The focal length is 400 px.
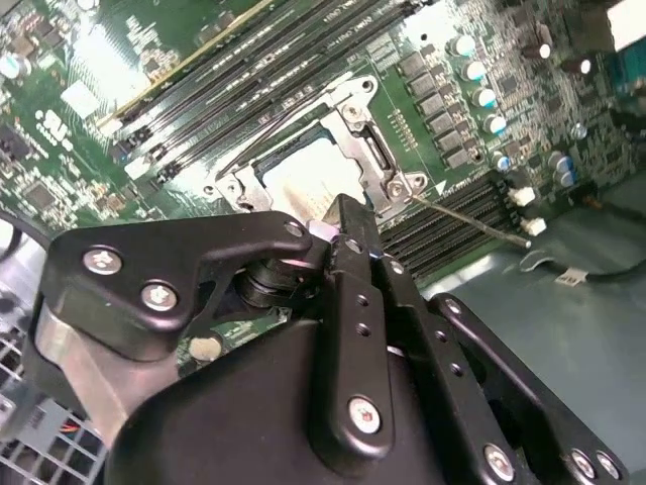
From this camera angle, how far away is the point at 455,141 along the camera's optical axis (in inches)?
7.83

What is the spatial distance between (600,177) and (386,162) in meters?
0.122

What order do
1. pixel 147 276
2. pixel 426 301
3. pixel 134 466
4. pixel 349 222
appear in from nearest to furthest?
pixel 134 466
pixel 147 276
pixel 426 301
pixel 349 222

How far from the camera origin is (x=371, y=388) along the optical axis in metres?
0.069

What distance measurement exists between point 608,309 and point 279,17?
19.4 centimetres

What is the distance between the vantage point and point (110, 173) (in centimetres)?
20.3

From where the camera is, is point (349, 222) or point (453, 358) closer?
point (453, 358)

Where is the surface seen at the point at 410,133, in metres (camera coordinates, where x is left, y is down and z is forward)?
(-0.045, -0.054, 0.202)

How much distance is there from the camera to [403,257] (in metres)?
0.232

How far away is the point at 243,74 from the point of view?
0.602 ft

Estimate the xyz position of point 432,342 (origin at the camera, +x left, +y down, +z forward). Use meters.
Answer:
(-0.025, 0.023, 0.090)

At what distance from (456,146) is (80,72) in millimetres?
184

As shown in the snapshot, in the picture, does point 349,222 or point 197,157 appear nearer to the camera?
point 349,222

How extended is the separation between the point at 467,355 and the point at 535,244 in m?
0.145

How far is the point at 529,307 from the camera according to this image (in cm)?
20.0

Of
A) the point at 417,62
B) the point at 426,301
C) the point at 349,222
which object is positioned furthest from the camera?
the point at 417,62

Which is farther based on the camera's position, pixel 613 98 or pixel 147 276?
pixel 613 98

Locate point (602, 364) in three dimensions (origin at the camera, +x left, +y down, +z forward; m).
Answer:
(-0.113, 0.050, 0.158)

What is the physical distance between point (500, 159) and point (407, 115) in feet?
0.174

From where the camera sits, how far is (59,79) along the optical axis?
18.2cm

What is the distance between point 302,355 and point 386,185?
5.77 inches

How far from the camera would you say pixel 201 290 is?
0.095 meters

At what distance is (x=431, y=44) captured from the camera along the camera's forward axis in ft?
0.602
